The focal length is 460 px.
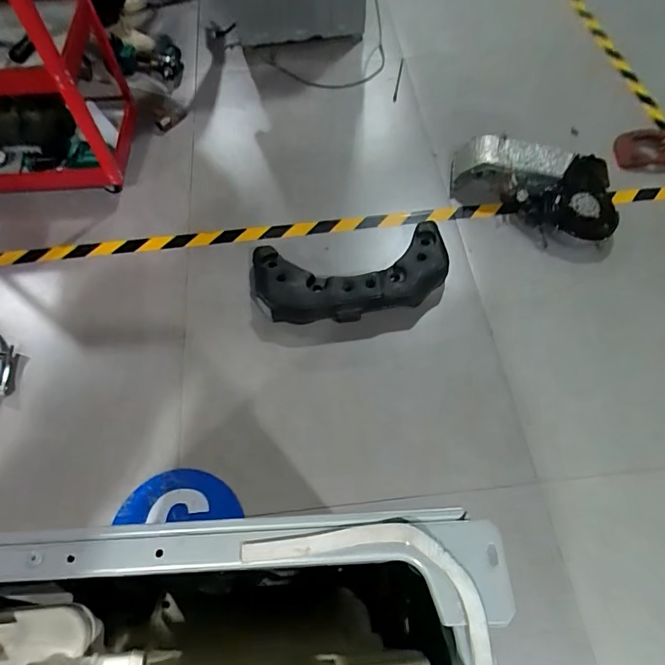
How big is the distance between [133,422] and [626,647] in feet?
3.752

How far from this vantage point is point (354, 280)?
1154 millimetres

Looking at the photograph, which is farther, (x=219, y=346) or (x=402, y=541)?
(x=219, y=346)

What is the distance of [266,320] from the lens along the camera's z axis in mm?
1173

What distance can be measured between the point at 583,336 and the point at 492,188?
0.494 metres

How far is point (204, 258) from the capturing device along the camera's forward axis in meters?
1.265

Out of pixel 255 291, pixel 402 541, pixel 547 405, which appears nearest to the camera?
pixel 402 541

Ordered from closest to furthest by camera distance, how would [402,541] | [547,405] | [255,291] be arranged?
[402,541], [547,405], [255,291]

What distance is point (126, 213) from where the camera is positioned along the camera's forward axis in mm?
1388

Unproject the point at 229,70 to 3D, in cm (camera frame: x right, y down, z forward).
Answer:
(-34.7, -88.9, 154.9)

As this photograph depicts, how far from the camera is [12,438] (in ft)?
3.523

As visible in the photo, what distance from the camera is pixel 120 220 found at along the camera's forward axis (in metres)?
1.388

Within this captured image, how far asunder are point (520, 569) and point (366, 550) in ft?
2.904

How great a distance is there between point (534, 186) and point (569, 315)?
15.17 inches

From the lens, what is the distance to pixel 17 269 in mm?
1275

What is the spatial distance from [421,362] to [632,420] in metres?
0.492

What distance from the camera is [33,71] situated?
107.0 centimetres

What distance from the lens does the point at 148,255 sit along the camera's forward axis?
1.283 meters

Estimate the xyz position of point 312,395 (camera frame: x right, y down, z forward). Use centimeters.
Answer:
(-4.8, 15.6, 112.2)

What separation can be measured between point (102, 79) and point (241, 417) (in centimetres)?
129.8

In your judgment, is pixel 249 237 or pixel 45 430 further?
pixel 249 237

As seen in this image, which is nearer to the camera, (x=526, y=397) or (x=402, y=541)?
(x=402, y=541)

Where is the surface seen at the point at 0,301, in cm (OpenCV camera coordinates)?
(-89.5, -8.3, 123.4)
